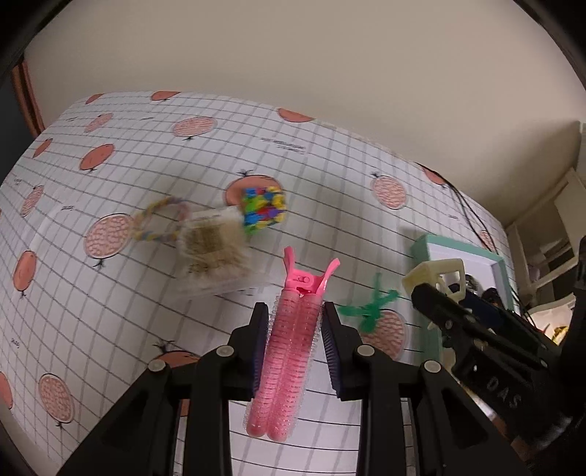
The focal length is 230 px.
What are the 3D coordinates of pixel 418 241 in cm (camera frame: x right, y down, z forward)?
(16.0, -1.3, 25.4)

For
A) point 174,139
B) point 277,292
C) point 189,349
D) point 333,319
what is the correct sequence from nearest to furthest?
point 333,319 < point 189,349 < point 277,292 < point 174,139

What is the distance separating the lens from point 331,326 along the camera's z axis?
0.304ft

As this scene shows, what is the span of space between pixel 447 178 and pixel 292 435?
0.562m

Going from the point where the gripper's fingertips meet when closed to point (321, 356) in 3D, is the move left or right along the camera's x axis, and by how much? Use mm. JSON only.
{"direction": "right", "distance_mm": 27}

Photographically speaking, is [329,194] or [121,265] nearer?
[121,265]

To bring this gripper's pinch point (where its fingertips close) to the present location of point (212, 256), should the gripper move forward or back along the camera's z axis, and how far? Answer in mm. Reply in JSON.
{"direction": "forward", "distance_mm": 51}

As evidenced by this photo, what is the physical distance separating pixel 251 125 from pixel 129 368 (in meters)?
0.366

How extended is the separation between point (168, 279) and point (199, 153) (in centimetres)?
18.2

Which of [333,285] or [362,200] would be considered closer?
[333,285]

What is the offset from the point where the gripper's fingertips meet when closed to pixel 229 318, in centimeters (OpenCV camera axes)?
(-5.5, 2.5, 6.0)

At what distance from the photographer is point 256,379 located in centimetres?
7.0

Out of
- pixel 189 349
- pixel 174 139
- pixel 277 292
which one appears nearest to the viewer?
pixel 189 349

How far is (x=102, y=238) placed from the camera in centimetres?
19.2

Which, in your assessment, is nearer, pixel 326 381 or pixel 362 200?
pixel 326 381

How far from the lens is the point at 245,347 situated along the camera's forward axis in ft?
0.257

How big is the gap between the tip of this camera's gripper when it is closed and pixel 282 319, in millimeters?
23

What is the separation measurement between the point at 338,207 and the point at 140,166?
277 millimetres

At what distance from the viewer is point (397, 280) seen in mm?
244

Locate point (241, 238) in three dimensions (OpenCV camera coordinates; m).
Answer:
(-0.045, -0.011, 0.197)

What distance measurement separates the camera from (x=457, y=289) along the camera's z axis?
15.1cm

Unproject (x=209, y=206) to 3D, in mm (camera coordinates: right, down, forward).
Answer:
(-93, -51, 238)

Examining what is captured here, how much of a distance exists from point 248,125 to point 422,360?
40.9 centimetres

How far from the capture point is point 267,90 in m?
0.366

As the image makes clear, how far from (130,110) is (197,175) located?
0.953 feet

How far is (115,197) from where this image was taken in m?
0.218

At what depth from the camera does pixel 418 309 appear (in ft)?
0.423
